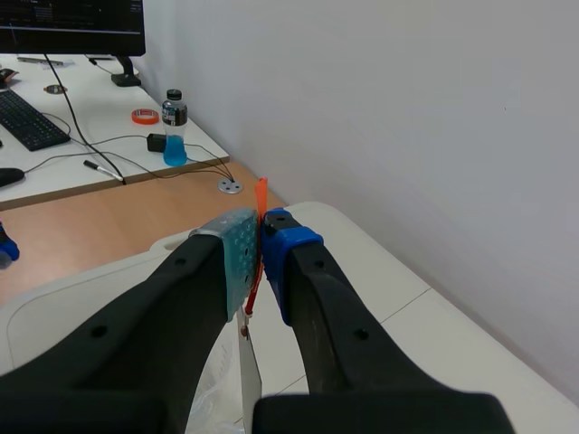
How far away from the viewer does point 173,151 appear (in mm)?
1059

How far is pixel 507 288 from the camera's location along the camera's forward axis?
622 mm

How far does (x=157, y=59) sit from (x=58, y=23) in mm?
362

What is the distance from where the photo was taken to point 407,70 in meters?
0.64

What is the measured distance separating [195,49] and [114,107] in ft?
1.27

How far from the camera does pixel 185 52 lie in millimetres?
1229

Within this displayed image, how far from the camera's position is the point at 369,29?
673mm

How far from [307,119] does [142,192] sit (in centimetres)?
48.6

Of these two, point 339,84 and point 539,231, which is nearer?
point 539,231

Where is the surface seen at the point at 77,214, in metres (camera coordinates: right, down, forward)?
(-0.524, 0.000, 0.846)

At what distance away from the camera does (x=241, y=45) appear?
982mm

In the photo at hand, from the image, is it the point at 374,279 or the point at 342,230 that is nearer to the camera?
the point at 374,279

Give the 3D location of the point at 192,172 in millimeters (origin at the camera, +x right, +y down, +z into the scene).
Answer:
(-310, -129, 1077)

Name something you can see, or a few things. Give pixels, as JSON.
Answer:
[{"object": "orange-red flat tab handle", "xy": [261, 194]}]

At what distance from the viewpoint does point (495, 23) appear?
519 millimetres

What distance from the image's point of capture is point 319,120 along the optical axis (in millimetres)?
845

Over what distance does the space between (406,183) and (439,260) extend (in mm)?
169

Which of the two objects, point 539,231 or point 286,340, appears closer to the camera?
point 286,340
